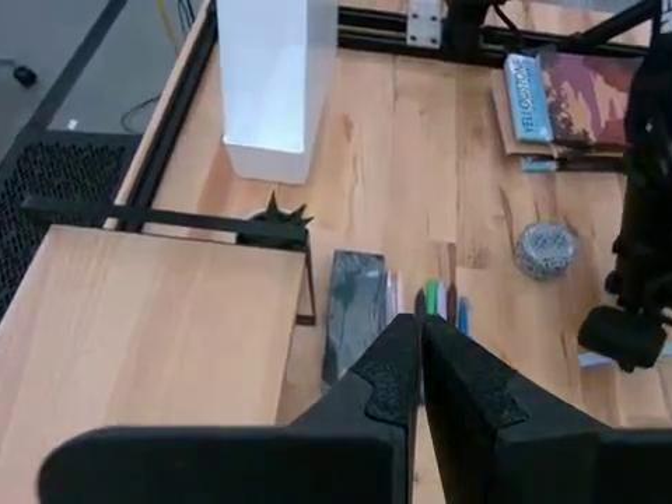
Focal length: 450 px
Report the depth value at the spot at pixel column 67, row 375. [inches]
It's roughly 12 inches from the lens.
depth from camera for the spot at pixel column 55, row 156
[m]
Approximately 0.91 meters.
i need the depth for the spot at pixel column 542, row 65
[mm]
630 millimeters from the camera.
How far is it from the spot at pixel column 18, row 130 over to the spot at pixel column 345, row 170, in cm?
That's roughly 157 centimeters.
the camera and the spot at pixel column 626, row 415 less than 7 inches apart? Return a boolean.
False
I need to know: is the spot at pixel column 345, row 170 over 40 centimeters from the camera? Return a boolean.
True
